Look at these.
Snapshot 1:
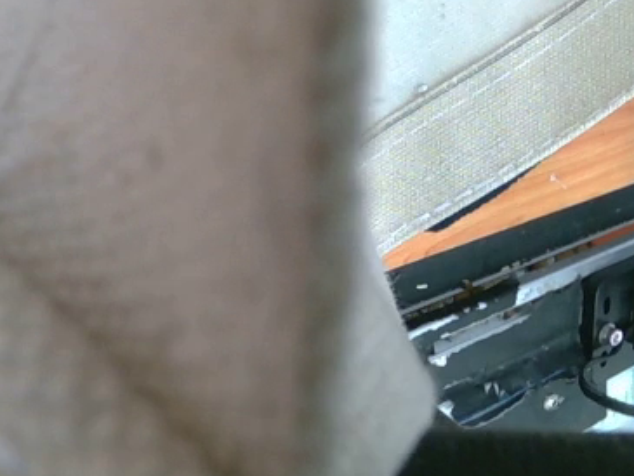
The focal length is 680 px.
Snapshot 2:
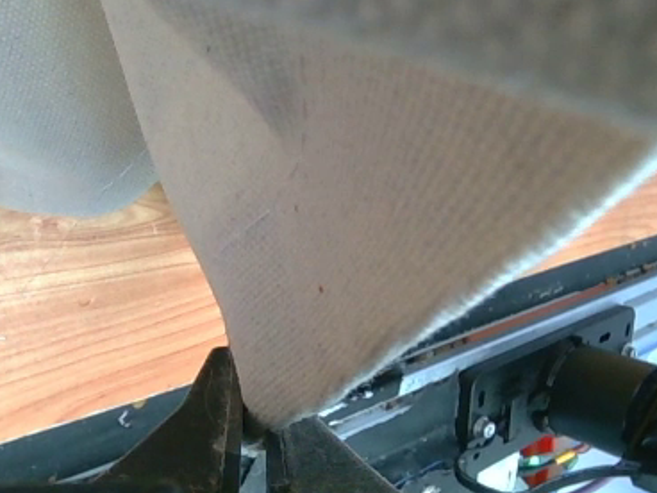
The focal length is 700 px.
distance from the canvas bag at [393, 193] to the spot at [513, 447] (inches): 16
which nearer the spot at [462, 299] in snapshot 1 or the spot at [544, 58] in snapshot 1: spot at [544, 58] in snapshot 1
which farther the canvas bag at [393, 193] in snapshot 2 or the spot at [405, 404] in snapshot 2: spot at [405, 404] in snapshot 2
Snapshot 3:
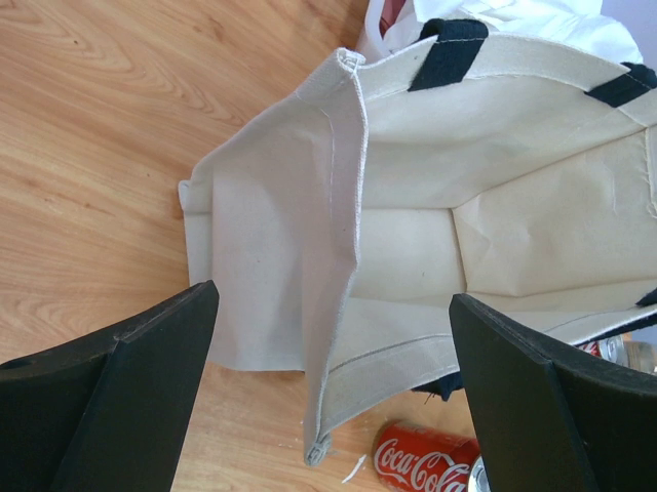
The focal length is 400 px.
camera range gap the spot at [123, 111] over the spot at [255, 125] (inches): 5
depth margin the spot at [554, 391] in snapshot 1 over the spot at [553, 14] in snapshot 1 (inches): 9
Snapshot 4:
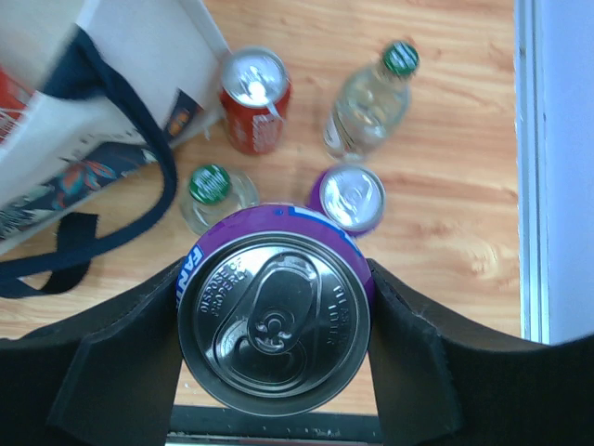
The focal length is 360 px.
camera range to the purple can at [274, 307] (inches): 4
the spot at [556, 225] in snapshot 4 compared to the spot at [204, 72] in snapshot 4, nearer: spot at [204, 72] in snapshot 4
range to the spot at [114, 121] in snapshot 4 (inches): 9
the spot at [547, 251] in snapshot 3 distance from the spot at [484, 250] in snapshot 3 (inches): 3
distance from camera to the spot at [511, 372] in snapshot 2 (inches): 17
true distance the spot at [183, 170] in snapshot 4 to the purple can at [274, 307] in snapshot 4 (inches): 13
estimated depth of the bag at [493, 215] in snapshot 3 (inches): 18
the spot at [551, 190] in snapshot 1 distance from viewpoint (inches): 14
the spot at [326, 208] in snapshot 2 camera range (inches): 4
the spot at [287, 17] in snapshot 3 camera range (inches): 17
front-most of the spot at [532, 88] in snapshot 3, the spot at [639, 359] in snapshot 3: spot at [532, 88] in snapshot 3
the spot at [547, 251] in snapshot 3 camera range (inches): 16
